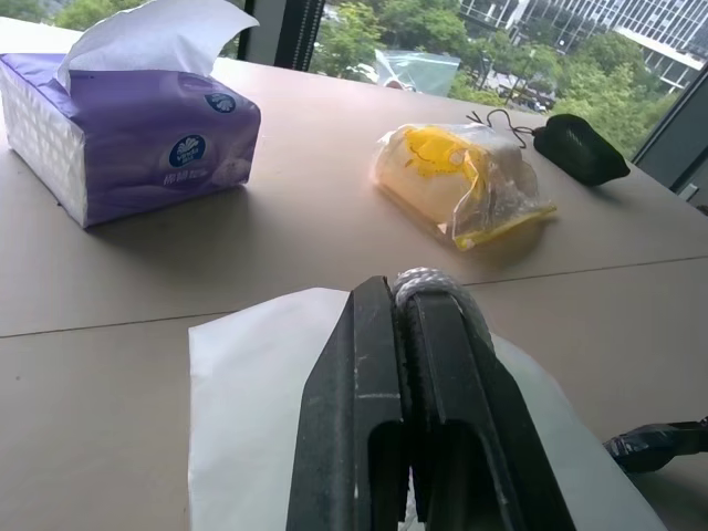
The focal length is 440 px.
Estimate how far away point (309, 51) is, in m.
0.780
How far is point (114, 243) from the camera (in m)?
0.238
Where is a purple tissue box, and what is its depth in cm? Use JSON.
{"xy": [131, 133], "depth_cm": 22.4}
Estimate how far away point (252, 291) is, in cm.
24.6
